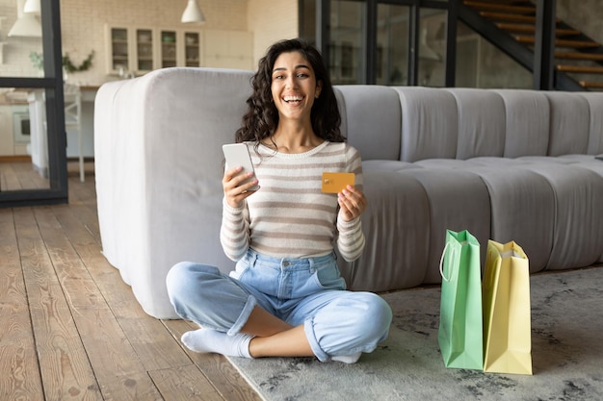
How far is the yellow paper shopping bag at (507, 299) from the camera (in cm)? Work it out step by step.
Edge pixels: (507, 242), (509, 373)
Real size ≈ 30.5 cm
Size in pixels = √((509 - 507)² + (373 - 242)²) = 131 px
Focal length ≈ 630 px
Depth = focal length · real size / size in pixels = 630 · 30.5 / 131 = 146.7 cm
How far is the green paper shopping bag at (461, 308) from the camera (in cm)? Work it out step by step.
Edge pixels: (461, 231), (460, 369)
Real size ≈ 32.3 cm
Size in pixels = √((461 - 460)² + (369 - 231)²) = 138 px
Depth = focal length · real size / size in pixels = 630 · 32.3 / 138 = 147.5 cm
